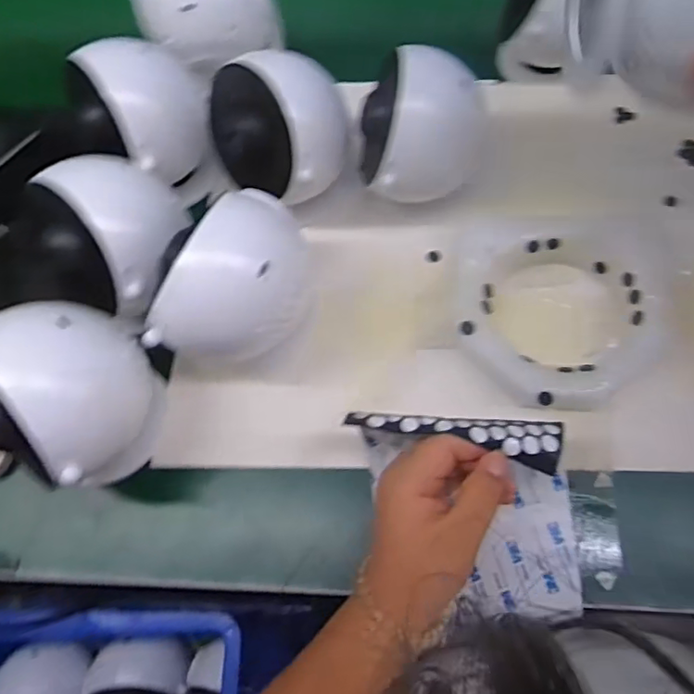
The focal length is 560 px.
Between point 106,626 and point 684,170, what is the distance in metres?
0.629

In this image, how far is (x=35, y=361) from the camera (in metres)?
0.330

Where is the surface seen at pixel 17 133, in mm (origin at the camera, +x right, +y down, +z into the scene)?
(-261, -174, 477)

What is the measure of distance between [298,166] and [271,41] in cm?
18.4

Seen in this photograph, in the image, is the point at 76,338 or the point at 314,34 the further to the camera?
the point at 314,34

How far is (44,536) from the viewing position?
41.1cm

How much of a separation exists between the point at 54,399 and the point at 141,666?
499mm

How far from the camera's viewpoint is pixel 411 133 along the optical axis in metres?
0.360

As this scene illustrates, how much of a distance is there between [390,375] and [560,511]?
145 mm

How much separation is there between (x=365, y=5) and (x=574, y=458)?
0.924 meters

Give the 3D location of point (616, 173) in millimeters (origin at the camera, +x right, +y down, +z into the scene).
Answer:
(227, -146, 436)

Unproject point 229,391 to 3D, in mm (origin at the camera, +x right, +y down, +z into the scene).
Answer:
(-82, 30, 426)

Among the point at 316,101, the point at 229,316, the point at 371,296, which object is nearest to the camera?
the point at 229,316

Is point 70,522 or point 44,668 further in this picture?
point 44,668

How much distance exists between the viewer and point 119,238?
0.360m

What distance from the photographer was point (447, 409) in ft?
1.298

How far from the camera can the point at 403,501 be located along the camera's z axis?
30.5 cm

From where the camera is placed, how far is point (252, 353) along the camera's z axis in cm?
37.0

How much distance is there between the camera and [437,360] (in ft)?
1.322

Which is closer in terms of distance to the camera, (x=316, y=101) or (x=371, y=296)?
(x=316, y=101)

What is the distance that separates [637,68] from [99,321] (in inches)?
13.39

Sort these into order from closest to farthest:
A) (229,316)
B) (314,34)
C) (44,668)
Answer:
(229,316), (44,668), (314,34)

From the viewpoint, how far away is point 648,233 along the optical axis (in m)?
0.406
